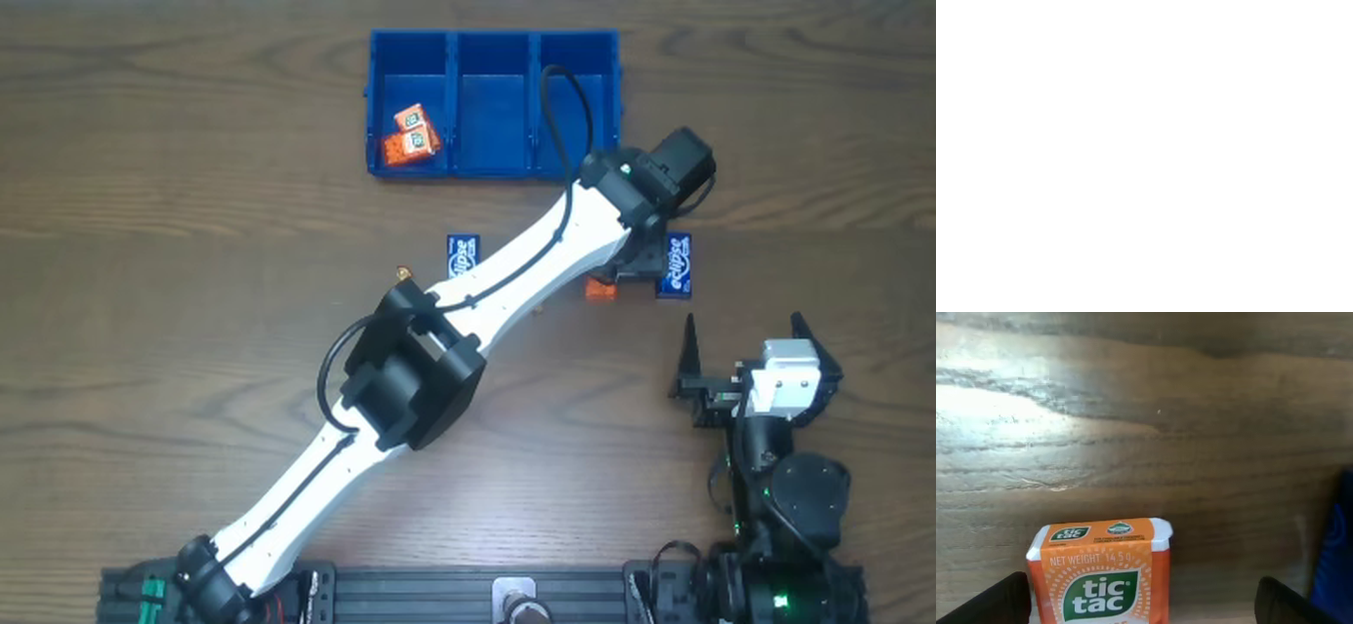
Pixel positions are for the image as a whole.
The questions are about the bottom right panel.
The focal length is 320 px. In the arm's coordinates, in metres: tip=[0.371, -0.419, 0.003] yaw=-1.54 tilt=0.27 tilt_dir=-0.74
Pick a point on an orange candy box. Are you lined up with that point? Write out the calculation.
Orange candy box: at (1099, 586)
Where the gripper would land: (1137, 595)
Gap right in the image ≈ -0.012 m
Gap up in the image ≈ 0.010 m
Image right, in the arm's axes = (cos(yaw), sin(yaw)) = (cos(-1.54), sin(-1.54)) = (0.031, -1.000)
Image up, in the arm's axes = (-sin(yaw), cos(yaw)) = (1.000, 0.031)
Move = gap right × image right + gap up × image up = -0.012 × (0.031, -1.000) + 0.010 × (1.000, 0.031) = (0.010, 0.012) m
Goal = tip + move = (0.371, -0.419) + (0.010, 0.012) = (0.381, -0.407) m
Length of the move = √(0.010² + 0.012²) = 0.016 m
Lined up (within 0.02 m)? 0.016 < 0.02, so yes
